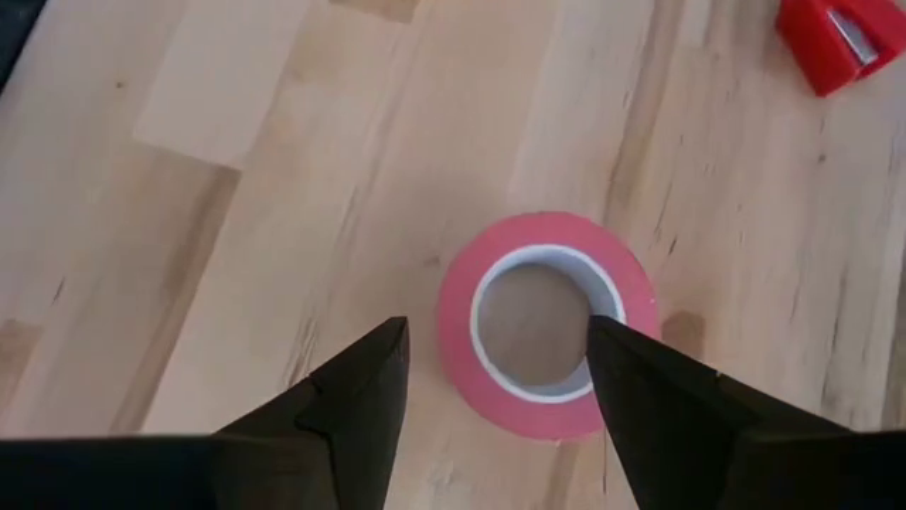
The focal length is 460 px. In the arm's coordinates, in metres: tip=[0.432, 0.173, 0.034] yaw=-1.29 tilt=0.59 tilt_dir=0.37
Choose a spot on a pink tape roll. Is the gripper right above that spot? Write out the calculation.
Pink tape roll: pixel (545, 325)
Going straight down, the gripper lands at: (499, 342)
Error right in the image ≈ 0.015 m
Error up in the image ≈ 0.006 m
Image right, in the arm's axes = (cos(yaw), sin(yaw)) = (cos(-1.29), sin(-1.29)) = (0.277, -0.961)
Image up, in the arm's axes = (-sin(yaw), cos(yaw)) = (0.961, 0.277)
Move = error right × image right + error up × image up = 0.015 × (0.277, -0.961) + 0.006 × (0.961, 0.277) = (0.010, -0.013) m
Target = tip + move = (0.432, 0.173) + (0.010, -0.013) = (0.442, 0.160) m
Distance to move = √(0.010² + (-0.013)²) = 0.016 m
Lined up (within 0.02 m)? 0.016 < 0.02, so yes
